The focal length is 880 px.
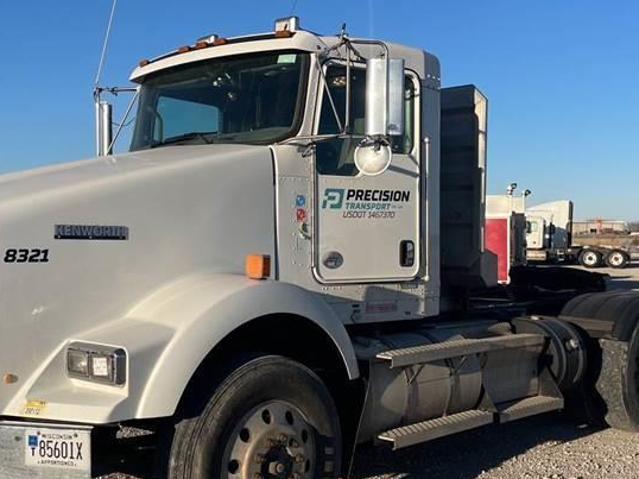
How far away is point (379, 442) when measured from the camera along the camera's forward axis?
577 centimetres

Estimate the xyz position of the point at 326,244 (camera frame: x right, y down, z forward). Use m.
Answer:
(0.04, 0.03, 5.77)

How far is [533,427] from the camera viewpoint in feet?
27.4

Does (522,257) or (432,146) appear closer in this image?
(432,146)

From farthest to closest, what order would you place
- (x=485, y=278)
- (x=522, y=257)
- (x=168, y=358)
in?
1. (x=522, y=257)
2. (x=485, y=278)
3. (x=168, y=358)

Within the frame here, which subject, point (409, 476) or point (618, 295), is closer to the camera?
point (409, 476)

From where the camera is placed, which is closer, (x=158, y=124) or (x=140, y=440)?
(x=140, y=440)

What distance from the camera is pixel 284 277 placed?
5.53 m

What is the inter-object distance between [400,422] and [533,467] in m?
1.56

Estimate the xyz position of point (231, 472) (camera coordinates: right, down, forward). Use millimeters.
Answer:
(-475, 1250, 4662)

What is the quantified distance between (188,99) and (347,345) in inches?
84.0

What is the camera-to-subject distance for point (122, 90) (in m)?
6.76

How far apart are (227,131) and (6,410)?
2424mm

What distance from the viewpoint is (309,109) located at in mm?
5627

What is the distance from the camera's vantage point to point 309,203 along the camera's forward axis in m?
5.67

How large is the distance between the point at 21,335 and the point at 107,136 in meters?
2.75

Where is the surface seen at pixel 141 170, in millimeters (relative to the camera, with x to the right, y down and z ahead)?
(-1009, -390, 5008)

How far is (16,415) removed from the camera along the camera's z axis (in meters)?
4.29

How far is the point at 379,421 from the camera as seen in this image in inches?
224

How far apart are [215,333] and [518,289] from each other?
5.40 metres

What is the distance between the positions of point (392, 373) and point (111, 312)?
1.99 meters

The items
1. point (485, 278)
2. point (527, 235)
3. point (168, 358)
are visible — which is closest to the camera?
point (168, 358)

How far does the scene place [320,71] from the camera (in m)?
5.65
